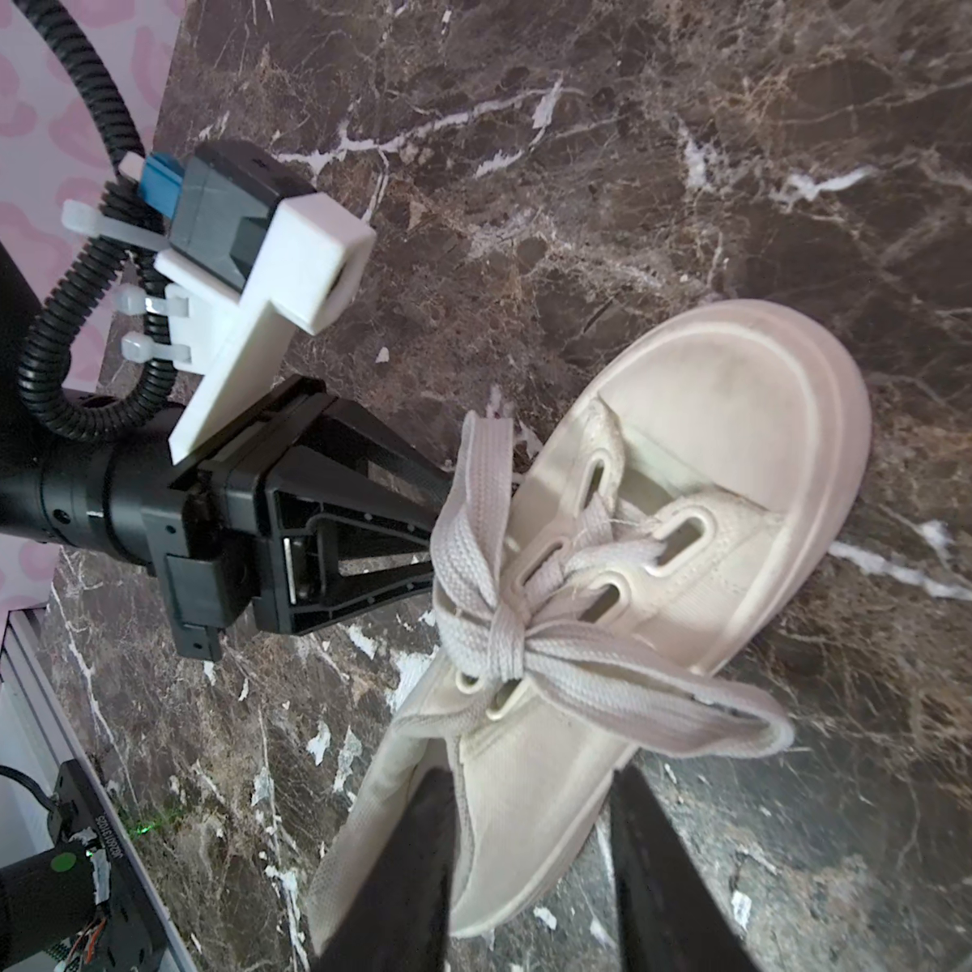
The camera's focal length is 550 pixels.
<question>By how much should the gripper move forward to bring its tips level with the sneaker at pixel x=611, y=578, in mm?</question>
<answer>74 mm</answer>
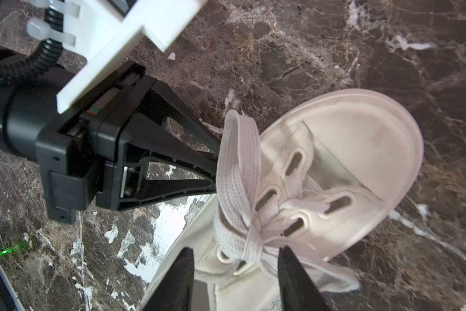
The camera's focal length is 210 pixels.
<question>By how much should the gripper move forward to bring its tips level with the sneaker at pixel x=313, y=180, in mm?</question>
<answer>52 mm</answer>
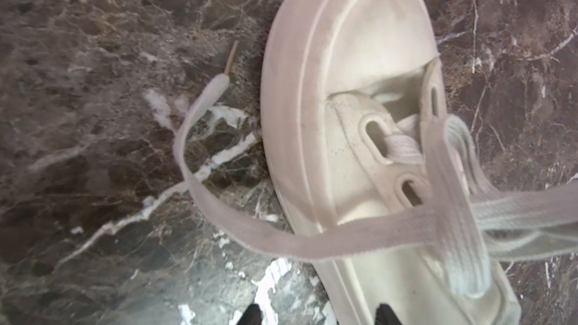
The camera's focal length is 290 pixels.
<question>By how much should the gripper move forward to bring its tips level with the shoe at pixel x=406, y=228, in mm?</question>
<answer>31 mm</answer>
